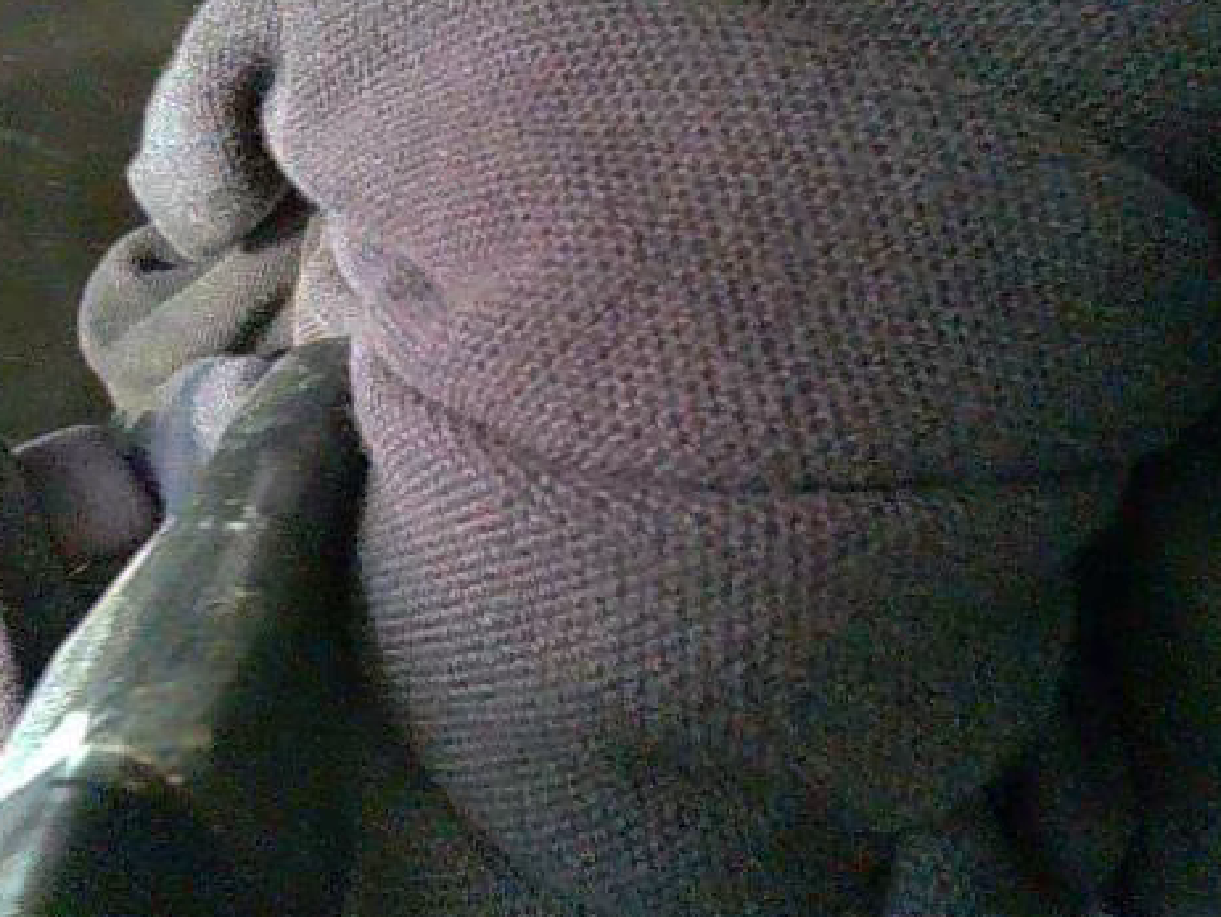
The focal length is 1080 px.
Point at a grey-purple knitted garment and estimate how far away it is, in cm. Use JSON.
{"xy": [799, 167], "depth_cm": 5.6}
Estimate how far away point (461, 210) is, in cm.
6.4
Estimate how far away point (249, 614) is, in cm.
6.5
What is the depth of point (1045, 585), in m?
0.064
